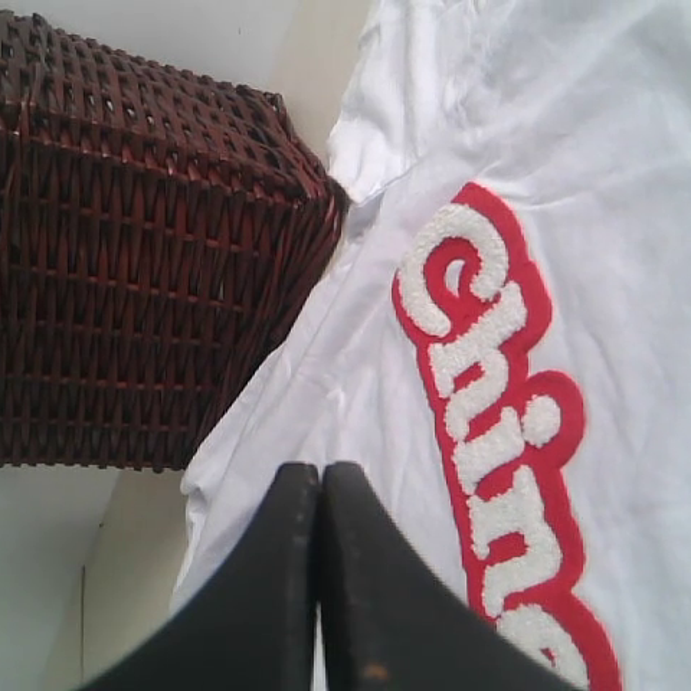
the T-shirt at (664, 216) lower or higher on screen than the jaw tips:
higher
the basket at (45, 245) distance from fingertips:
36.6 cm
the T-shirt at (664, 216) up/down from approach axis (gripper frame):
2.2 cm up
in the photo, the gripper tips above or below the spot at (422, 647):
above
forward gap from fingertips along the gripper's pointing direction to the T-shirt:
14.1 cm
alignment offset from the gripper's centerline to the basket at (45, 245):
16.3 cm left, then 3.5 cm down
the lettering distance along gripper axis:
16.8 cm
